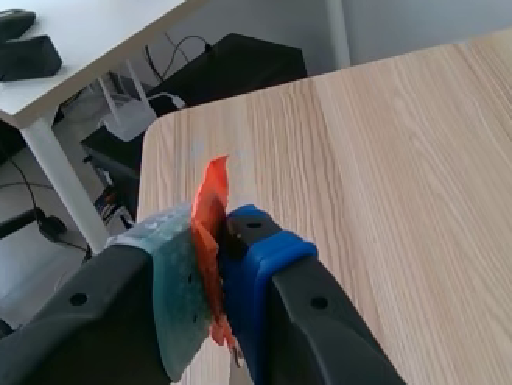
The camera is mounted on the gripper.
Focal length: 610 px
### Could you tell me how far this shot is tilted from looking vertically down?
Approximately 48 degrees

